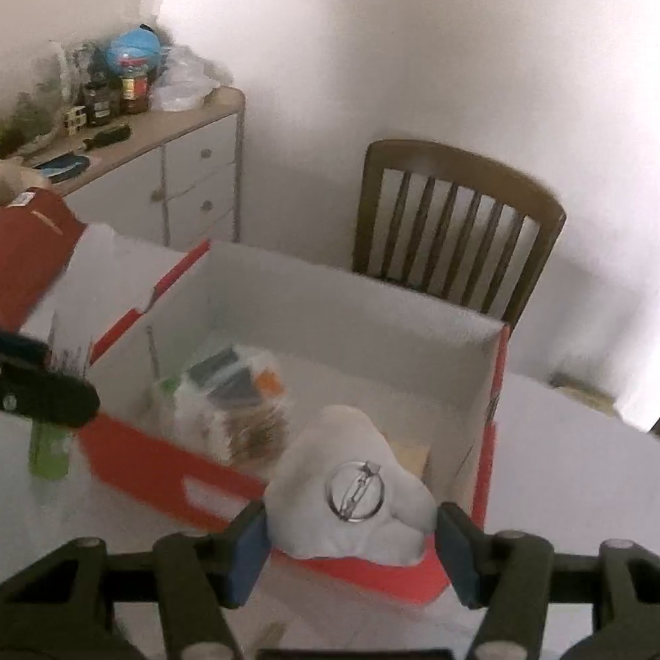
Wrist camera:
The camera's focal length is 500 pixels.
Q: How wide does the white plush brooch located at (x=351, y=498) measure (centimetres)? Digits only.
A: 4.5
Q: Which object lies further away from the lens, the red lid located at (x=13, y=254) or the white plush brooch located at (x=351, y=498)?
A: red lid
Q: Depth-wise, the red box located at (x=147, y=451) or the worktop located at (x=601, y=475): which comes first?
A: red box
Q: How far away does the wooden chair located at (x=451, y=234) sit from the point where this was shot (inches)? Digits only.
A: 43.0
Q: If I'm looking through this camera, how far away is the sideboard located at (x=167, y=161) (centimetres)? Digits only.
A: 86.9
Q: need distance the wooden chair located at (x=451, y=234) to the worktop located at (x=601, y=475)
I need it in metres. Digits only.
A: 0.793
